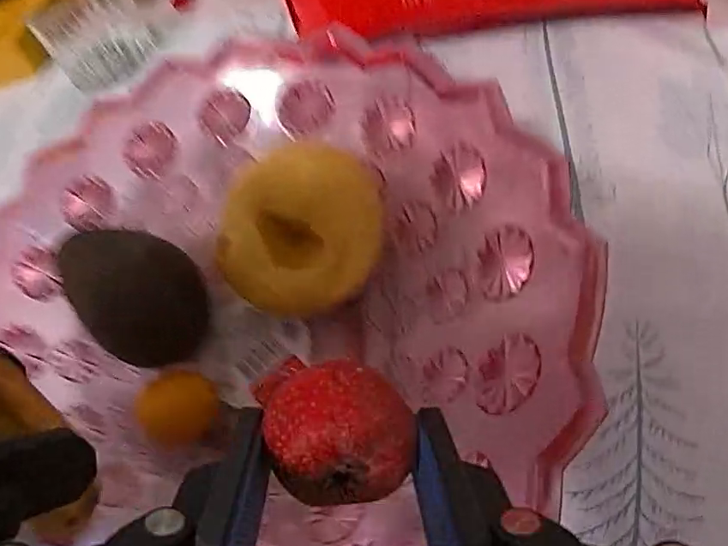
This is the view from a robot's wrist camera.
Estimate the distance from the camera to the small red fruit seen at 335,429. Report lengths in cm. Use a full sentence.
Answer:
The depth of the small red fruit seen at 335,429 is 10 cm.
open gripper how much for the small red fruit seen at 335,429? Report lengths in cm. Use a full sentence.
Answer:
Edge to edge, the small red fruit seen at 335,429 spans 3 cm.
